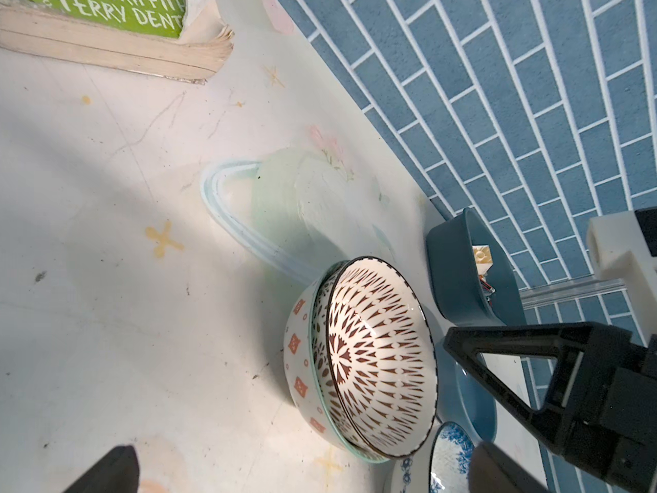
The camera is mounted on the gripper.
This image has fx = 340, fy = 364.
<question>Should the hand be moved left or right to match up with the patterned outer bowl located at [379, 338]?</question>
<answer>Right for the patterned outer bowl located at [379, 338].</answer>
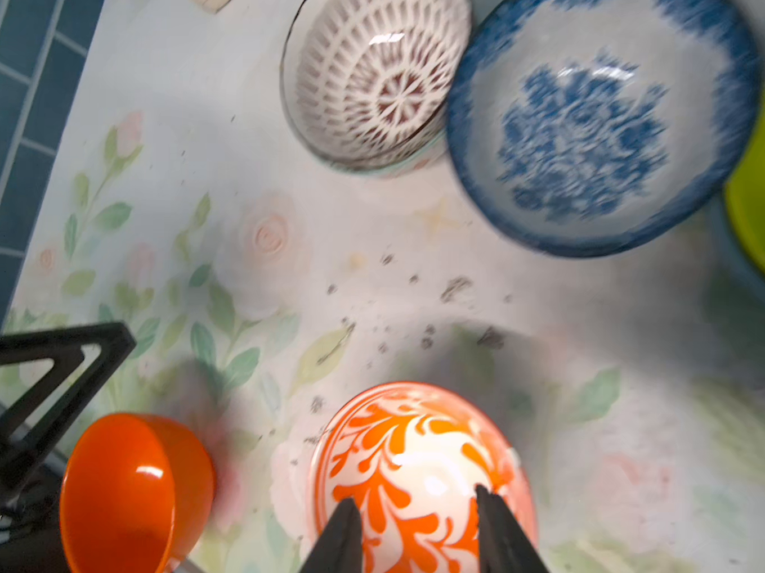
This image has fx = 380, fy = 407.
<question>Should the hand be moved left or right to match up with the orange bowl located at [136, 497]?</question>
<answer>Left for the orange bowl located at [136, 497].</answer>
